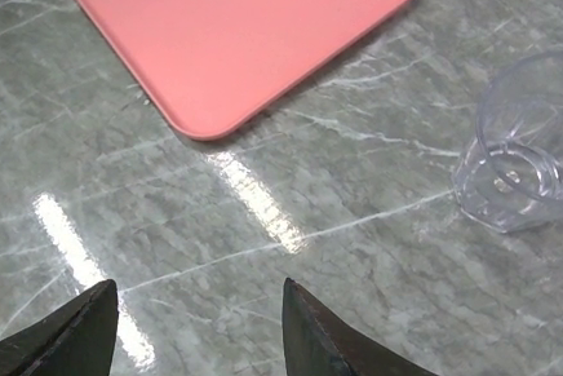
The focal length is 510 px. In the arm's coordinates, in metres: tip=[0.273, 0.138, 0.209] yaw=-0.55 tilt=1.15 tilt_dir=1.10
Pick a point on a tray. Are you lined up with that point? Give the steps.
Tray: pixel (218, 14)
Spot straight below the gripper: (266, 337)
Offset right in the picture ≈ -0.031 m
Offset up in the picture ≈ 0.251 m
Picture right, in the arm's axes = (cos(yaw), sin(yaw)) = (cos(-0.55), sin(-0.55)) = (0.853, -0.523)
Picture up, in the arm's axes = (-sin(yaw), cos(yaw)) = (0.523, 0.853)
Move = offset right × picture right + offset up × picture up = -0.031 × (0.853, -0.523) + 0.251 × (0.523, 0.853) = (0.105, 0.230) m
New position = tip + move = (0.273, 0.138) + (0.105, 0.230) = (0.378, 0.368) m
Distance to move = √(0.105² + 0.230²) = 0.253 m
Lined up (within 0.02 m)? 0.253 ≥ 0.02, so no
